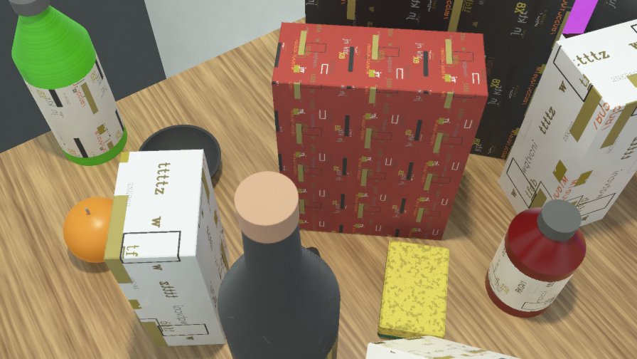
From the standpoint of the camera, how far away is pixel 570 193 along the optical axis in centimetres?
56.3

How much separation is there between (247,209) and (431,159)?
258 mm

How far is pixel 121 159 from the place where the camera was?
476 millimetres

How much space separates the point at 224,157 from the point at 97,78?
15.1 cm

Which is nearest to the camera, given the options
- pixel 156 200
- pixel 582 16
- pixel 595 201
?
pixel 156 200

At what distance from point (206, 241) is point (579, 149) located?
0.993ft

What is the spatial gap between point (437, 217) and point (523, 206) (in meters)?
0.097

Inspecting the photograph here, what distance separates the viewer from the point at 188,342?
0.566 metres

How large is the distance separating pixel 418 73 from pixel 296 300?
20.0 centimetres

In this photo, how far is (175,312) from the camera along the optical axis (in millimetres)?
509

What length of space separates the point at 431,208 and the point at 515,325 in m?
0.130

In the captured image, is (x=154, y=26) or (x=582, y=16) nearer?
(x=582, y=16)

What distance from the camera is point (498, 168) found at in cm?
67.9

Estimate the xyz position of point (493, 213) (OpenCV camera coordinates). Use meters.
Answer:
(0.176, 0.034, 0.648)

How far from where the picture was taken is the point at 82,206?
588mm

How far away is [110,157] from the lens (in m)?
0.682

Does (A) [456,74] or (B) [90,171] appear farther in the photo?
(B) [90,171]

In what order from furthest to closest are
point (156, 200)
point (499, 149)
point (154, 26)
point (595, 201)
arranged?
point (154, 26) > point (499, 149) > point (595, 201) > point (156, 200)

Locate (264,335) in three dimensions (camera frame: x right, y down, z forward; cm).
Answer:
(-3.1, 8.8, 36.6)

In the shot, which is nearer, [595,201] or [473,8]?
[473,8]

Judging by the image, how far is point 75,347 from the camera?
571 mm

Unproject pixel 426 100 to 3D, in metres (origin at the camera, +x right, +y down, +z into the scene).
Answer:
(0.078, -0.057, 0.464)

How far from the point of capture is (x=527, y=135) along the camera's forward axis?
1.917 ft
